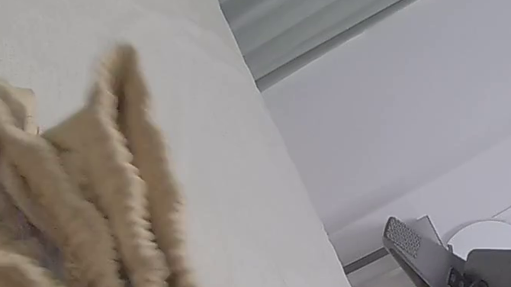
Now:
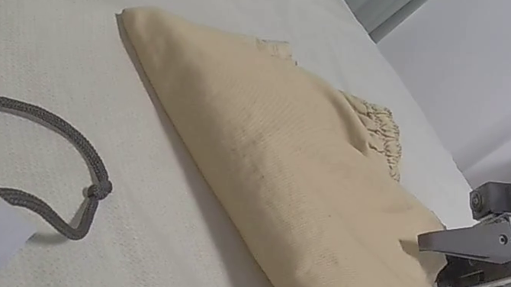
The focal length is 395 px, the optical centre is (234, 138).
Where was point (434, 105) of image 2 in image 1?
[316, 161]
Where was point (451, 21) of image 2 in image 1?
[345, 78]
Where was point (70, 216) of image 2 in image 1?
out of view
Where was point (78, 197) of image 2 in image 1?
out of view
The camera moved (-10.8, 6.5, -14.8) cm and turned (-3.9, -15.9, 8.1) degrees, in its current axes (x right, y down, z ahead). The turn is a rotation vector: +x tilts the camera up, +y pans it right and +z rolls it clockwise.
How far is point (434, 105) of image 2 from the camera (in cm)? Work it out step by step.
In image 1: (316, 161)
Lens distortion: too large to triangulate
Depth by eye: about 212.7 cm
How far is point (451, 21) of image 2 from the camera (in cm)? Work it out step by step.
In image 1: (345, 78)
Lens distortion: too large to triangulate
Depth by eye: about 199.2 cm
